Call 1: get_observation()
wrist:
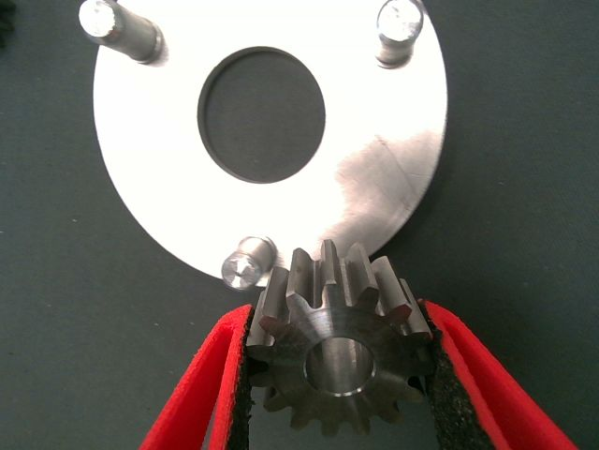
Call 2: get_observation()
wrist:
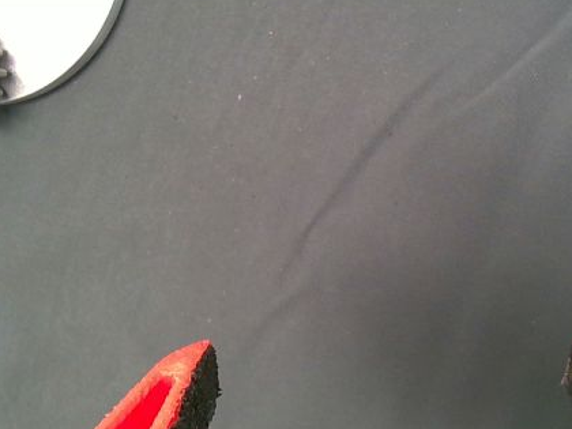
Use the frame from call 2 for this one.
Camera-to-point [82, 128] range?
From the look of it, point [82, 128] is 0.234m from the camera.
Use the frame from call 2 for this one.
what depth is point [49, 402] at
The distance from the camera to point [49, 402] is 0.256m.
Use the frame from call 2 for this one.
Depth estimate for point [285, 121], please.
Point [285, 121] has a depth from the camera of 0.222m.
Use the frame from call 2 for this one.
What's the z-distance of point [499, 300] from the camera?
From the look of it, point [499, 300] is 0.219m from the camera.
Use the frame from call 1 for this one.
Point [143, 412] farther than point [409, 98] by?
Along the optical axis, point [143, 412] lies beyond point [409, 98] by 0.049m.
